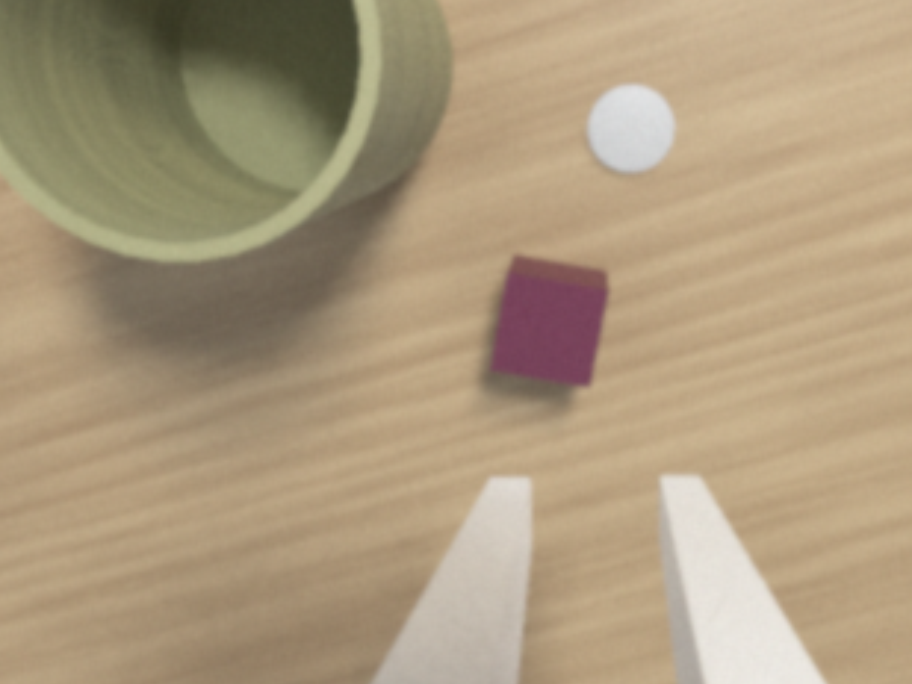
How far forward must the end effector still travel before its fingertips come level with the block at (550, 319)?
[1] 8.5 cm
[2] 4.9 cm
[1]
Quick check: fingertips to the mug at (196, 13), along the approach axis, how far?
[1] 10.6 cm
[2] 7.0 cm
[1]
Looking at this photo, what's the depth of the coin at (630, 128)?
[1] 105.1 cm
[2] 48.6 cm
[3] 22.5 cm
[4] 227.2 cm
[3]
